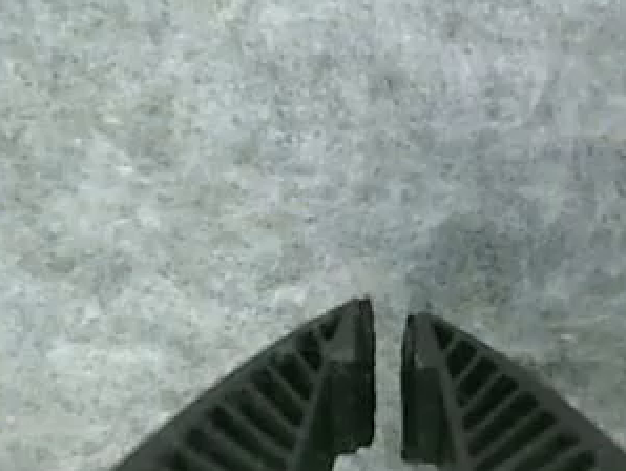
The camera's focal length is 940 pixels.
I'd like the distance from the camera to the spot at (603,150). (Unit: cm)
13.5 cm
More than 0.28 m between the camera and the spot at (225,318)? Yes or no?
no
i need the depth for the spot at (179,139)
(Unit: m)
0.148 m
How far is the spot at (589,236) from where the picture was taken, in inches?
5.3 in
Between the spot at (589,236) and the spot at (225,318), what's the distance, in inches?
2.2 in
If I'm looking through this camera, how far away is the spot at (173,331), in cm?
14.6 cm
